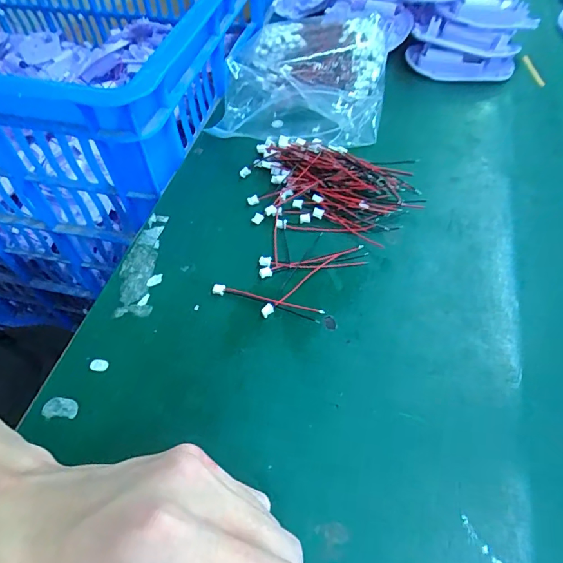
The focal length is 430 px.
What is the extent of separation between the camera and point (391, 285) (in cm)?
26.7

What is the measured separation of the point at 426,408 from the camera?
0.223 metres

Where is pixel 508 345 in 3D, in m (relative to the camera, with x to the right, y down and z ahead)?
(0.126, 0.036, 0.239)

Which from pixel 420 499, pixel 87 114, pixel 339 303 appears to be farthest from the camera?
pixel 87 114

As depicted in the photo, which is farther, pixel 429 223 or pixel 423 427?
pixel 429 223

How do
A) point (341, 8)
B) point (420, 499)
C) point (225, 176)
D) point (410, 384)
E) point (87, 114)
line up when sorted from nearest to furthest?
point (420, 499), point (410, 384), point (87, 114), point (225, 176), point (341, 8)

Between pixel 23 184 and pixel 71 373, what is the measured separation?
0.724 feet

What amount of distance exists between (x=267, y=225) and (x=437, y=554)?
0.212 m

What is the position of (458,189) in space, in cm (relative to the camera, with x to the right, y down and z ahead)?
(12.8, -6.7, 31.2)

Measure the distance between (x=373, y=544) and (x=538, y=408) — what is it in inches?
4.21

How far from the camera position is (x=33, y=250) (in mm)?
478

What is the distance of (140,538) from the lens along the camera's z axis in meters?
0.128

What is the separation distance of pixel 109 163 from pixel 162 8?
0.463 m

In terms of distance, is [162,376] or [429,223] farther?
[429,223]

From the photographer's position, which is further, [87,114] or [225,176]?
[225,176]

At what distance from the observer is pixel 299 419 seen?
0.223 m

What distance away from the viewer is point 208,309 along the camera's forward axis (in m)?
0.267

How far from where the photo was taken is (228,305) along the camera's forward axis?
0.876ft

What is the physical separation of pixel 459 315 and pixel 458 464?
0.282 ft

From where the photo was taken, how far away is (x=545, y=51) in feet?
1.267

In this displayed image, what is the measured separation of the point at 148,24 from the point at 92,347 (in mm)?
550

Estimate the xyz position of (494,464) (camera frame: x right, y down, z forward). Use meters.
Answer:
(0.101, 0.087, 0.204)

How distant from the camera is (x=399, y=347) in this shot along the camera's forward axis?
245mm
